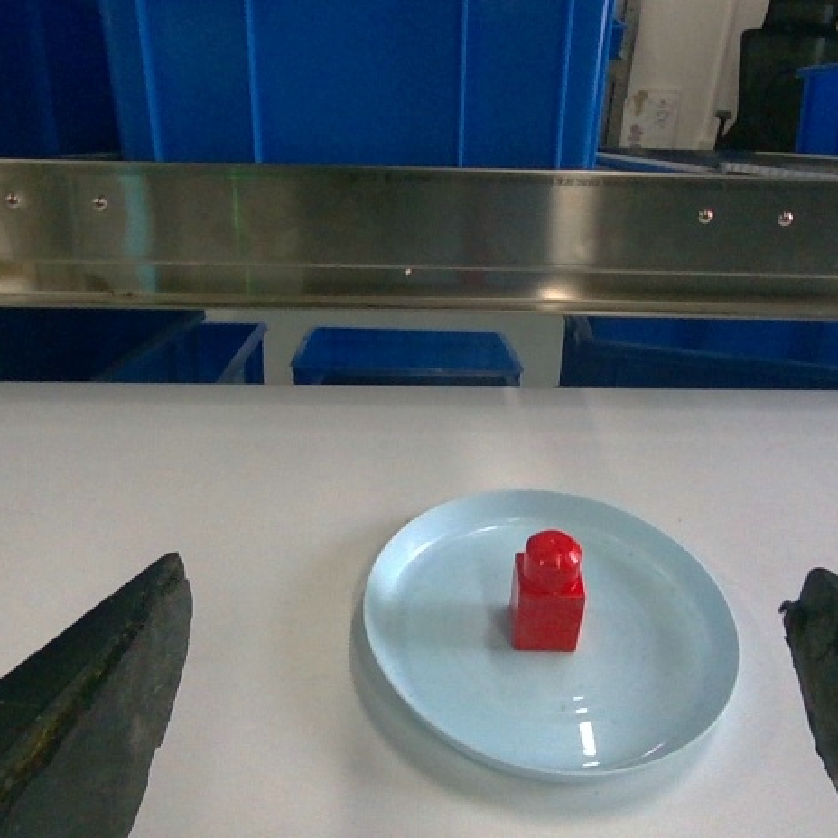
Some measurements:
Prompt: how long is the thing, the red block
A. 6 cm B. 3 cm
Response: A. 6 cm

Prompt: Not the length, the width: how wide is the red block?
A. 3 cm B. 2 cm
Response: A. 3 cm

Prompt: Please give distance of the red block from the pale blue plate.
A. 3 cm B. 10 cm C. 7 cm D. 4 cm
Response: C. 7 cm

